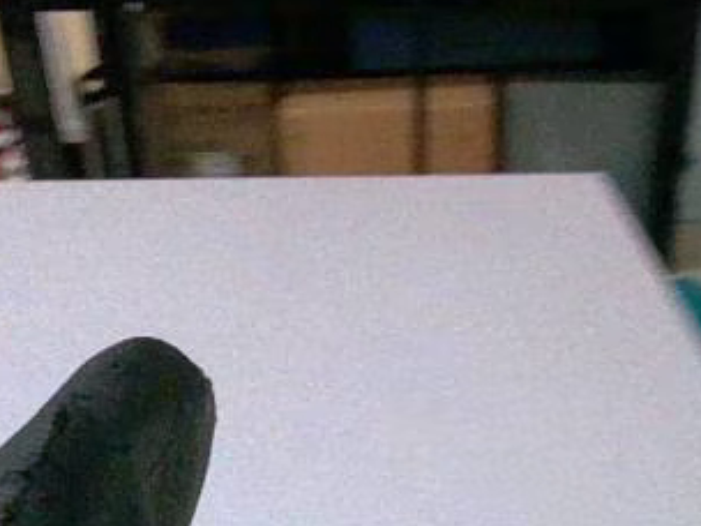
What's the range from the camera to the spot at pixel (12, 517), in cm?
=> 6.8
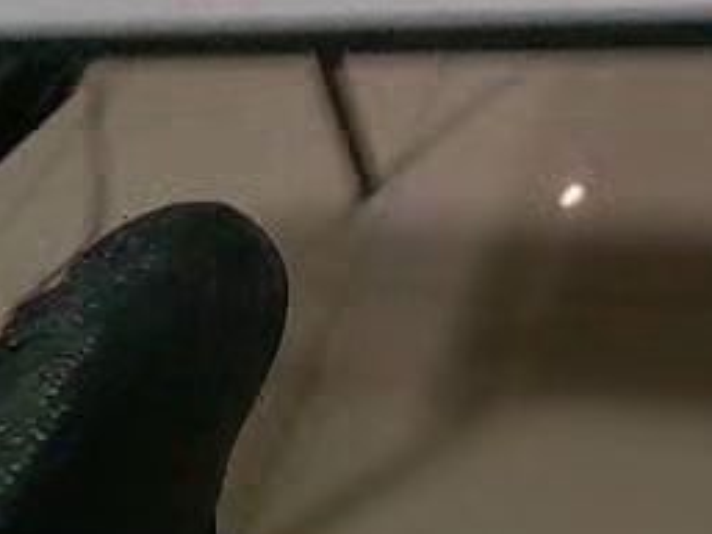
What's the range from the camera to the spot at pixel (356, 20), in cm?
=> 37.8
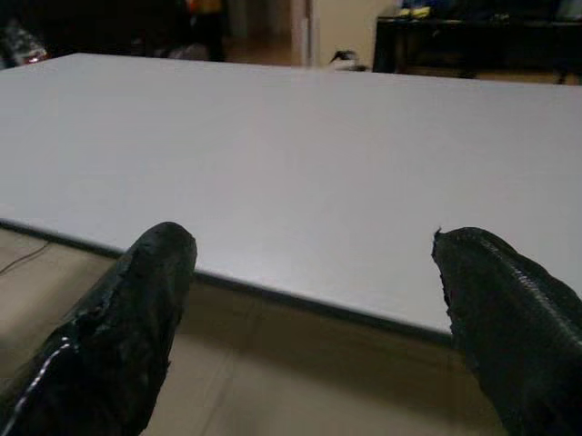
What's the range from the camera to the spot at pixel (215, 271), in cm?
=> 28.9
